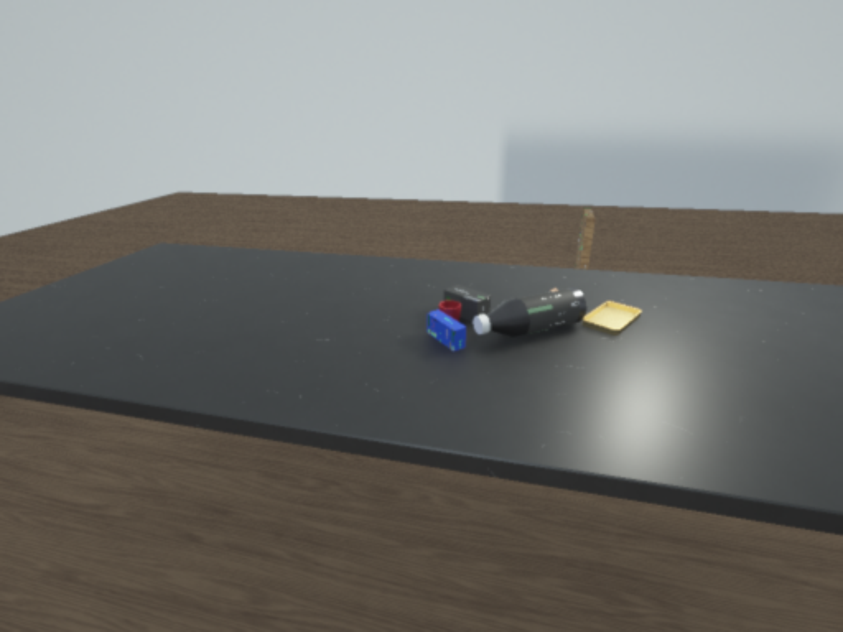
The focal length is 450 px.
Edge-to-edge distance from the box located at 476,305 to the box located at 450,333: 0.063 meters
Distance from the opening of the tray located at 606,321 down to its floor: 0.010 meters
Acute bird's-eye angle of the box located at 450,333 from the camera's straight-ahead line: 31 deg
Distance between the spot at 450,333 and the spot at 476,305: 0.105 meters
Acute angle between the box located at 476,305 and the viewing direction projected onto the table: 45 deg
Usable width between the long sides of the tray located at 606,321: 0.060 meters
